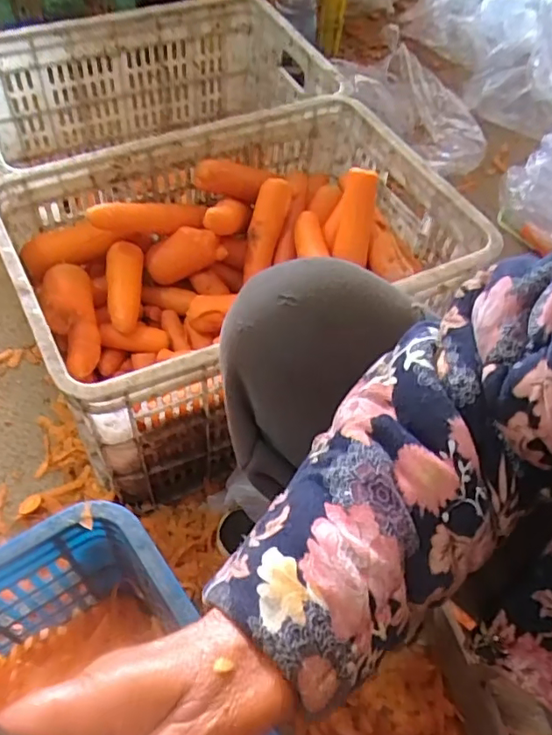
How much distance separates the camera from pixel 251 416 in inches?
15.48

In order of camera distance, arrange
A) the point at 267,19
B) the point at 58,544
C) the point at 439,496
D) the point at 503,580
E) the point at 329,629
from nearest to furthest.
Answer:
the point at 329,629 < the point at 439,496 < the point at 503,580 < the point at 58,544 < the point at 267,19

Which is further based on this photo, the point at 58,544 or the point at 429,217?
the point at 429,217

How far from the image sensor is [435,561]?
268 mm

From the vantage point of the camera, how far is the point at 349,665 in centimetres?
22.7

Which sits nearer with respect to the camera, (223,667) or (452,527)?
(223,667)

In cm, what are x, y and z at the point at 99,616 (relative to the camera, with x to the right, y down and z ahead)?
(-18.0, 25.4, 52.9)

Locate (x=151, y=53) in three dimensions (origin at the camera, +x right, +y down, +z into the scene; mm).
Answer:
(-163, -400, 752)

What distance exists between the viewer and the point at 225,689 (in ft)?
0.645

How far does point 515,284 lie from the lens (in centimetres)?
29.9

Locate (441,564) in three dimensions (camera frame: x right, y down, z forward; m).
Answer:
(0.080, 0.097, 0.269)

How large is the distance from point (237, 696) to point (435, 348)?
206 mm

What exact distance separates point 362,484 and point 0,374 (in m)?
0.669

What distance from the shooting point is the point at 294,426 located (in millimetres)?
384

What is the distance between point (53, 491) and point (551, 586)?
0.575 meters

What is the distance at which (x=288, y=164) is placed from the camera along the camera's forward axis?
2.427ft

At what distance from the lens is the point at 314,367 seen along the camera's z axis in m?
0.370

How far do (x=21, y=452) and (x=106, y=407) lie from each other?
292 millimetres

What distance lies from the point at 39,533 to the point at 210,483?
0.342 metres

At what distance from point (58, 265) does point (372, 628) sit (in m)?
0.546

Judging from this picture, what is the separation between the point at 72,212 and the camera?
68.4 cm

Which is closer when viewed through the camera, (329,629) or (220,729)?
(220,729)

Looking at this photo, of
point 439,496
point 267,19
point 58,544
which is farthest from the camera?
point 267,19
